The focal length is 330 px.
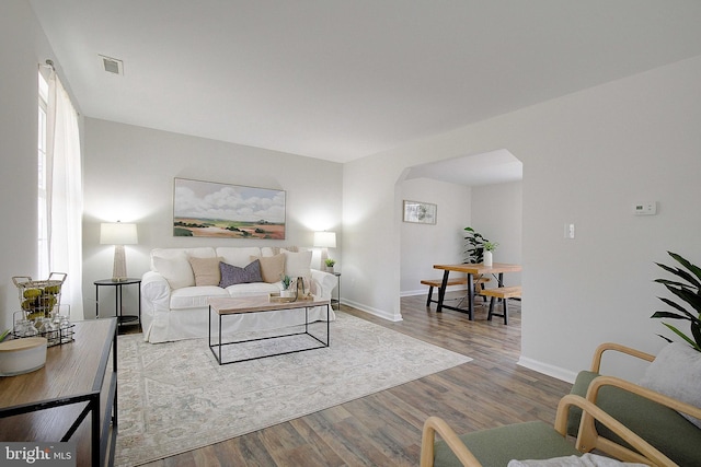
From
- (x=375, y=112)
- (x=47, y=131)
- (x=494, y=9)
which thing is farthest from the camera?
(x=375, y=112)

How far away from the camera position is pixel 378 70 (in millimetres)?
2607

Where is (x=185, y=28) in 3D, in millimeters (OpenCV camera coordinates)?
(-1051, -1306, 2129)

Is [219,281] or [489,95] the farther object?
[219,281]

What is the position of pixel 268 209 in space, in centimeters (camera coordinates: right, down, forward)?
(-125, -37, 513)

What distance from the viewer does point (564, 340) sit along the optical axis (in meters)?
2.92

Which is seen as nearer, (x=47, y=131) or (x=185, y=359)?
(x=47, y=131)

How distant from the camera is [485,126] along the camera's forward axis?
356 centimetres

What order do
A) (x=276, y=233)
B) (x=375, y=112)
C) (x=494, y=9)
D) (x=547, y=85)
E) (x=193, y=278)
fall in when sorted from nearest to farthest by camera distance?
(x=494, y=9)
(x=547, y=85)
(x=375, y=112)
(x=193, y=278)
(x=276, y=233)

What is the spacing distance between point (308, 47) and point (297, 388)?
2.49m

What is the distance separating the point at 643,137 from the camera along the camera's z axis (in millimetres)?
2504

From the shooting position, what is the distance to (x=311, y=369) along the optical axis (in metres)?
2.92

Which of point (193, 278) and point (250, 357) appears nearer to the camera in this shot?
point (250, 357)

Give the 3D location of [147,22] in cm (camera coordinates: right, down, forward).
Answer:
(-126, -132, 208)

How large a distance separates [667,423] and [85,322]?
9.24 ft

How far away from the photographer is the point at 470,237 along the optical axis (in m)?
7.58

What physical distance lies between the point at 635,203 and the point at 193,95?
12.7 ft

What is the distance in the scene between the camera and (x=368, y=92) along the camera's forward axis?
3002 mm

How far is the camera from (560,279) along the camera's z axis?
2.96 m

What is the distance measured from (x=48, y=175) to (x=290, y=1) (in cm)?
198

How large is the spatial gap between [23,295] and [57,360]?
1.21 ft

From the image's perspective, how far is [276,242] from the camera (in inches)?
207

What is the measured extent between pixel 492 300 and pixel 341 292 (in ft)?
7.97
